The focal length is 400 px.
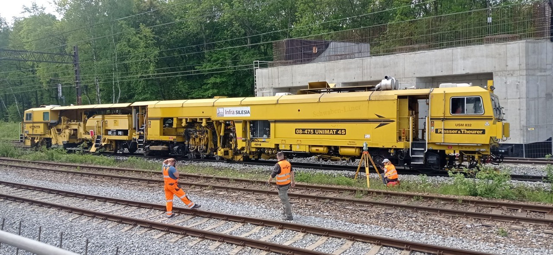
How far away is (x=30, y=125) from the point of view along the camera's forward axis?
26.8 meters

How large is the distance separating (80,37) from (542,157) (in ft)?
131

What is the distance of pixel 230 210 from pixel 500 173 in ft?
23.8

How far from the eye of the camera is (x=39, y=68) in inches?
1668

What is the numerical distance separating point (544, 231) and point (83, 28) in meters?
39.0

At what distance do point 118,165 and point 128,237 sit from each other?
11.5 m

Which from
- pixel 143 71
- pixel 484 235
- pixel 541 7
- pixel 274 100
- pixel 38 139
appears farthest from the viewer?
pixel 143 71

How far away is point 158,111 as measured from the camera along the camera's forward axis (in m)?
19.3

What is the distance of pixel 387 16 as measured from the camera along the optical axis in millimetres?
38750

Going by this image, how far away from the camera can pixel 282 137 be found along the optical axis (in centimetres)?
1552

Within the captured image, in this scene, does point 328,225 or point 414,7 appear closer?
point 328,225

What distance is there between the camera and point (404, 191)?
10.7 m

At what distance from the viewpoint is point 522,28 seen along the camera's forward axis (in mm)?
21375

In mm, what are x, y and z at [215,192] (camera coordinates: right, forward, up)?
(-1806, 11844, -1927)

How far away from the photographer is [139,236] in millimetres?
8000

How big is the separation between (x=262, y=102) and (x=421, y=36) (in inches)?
540

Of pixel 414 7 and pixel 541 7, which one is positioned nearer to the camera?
pixel 541 7

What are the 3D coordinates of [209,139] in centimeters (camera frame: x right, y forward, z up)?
(-305, 1834, -53)

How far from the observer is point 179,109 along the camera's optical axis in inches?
734

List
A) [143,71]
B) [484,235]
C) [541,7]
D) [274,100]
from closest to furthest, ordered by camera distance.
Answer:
[484,235]
[274,100]
[541,7]
[143,71]

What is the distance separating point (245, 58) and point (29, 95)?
3475cm

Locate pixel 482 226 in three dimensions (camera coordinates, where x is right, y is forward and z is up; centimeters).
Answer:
(406, 790, -195)
